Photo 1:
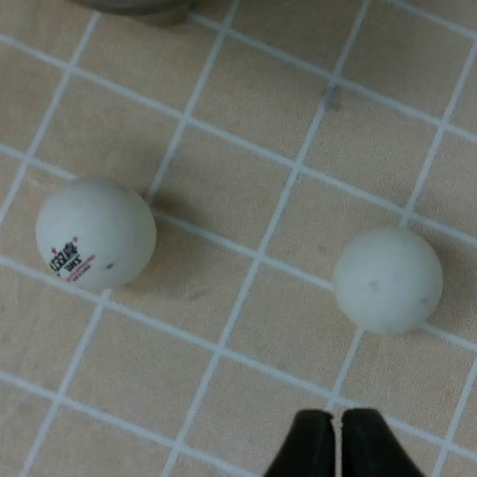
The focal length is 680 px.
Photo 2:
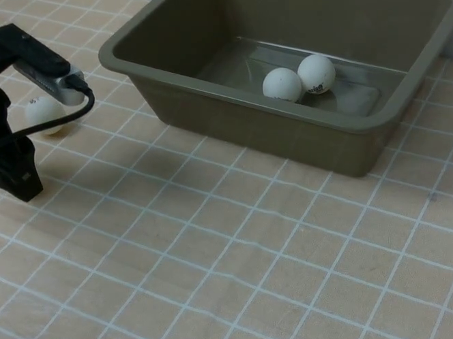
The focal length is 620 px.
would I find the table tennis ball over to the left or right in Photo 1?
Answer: left
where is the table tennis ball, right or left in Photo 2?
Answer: right
